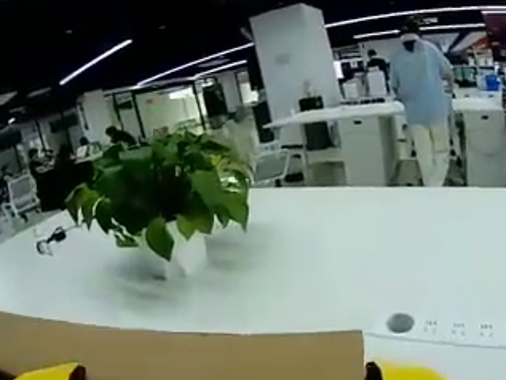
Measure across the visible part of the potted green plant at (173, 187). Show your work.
Physical span ≈ 25.7 cm
Endpoints: (134, 246), (207, 137)
Span in the image = sqrt((207 - 134)^2 + (246 - 137)^2) = 131 px
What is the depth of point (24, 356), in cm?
13.1
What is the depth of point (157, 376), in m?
0.11
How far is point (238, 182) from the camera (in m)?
0.68
